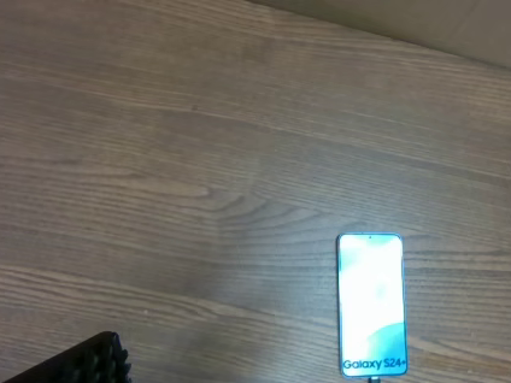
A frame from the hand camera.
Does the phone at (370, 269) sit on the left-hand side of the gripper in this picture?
no

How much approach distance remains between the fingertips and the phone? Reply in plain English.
The remaining forward travel before the fingers are even with the phone is 305 mm.

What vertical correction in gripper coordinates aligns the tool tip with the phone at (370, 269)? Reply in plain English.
The up/down move of the end effector in its own frame that lines it up with the phone at (370, 269) is 178 mm down.

